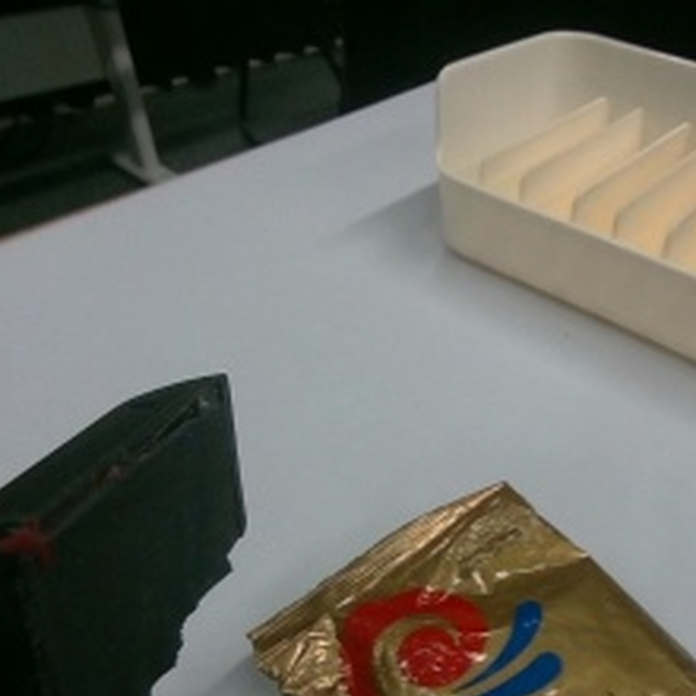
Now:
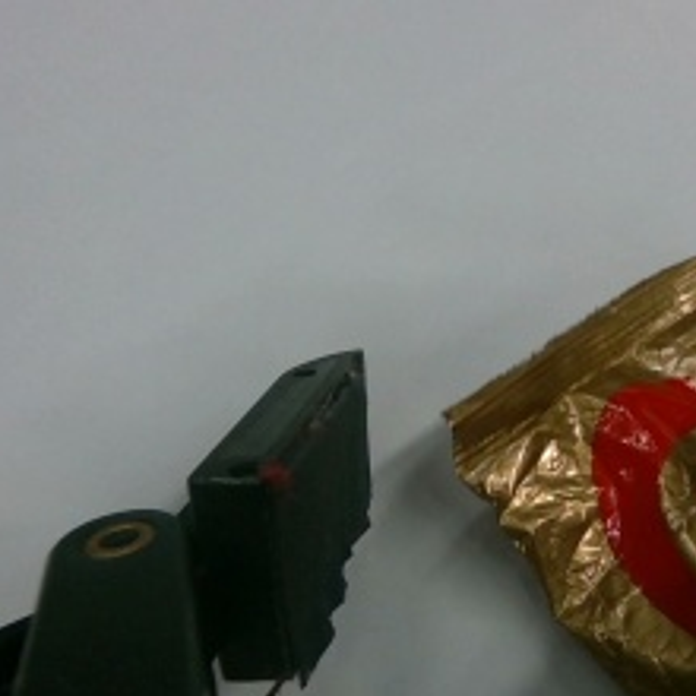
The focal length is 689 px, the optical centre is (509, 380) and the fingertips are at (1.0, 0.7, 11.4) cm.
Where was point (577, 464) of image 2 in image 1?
[331, 653]
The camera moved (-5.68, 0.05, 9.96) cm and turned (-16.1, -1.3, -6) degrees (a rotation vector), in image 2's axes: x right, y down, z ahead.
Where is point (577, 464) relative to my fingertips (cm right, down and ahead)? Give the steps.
In image 1: (331, 653)
Lens distortion: small
Without the rotation = (331, 653) rotated by (16.1, 1.3, 6) degrees = (342, 428)
Disparity in x = 342 - 577 = -235 px
Pixels from centre = 342 - 509 = -167 px
Depth = (focal length * move right - pixels from centre * move ahead) / disparity = (689 * (-5.68) - (-167) * 9.96) / (-235) = (-3913.52 - (-1663.32)) / (-235) = -2250.2 / (-235) = 9.6 cm
Right of the camera = (x - centre x) * depth / focal length = (577 - 509) * 9.6 / 689 = 0.9 cm
Down from the camera = (y - centre y) * depth / focal length = (464 - 380) * 9.6 / 689 = 1.2 cm
From the fingertips = (right, down, depth) - fingertips = (0.9, 1.2, 9.6) - (1.0, 0.7, 11.4) = (-0.1, 0.5, -1.8) cm
Would the fingertips close on that exact spot? yes
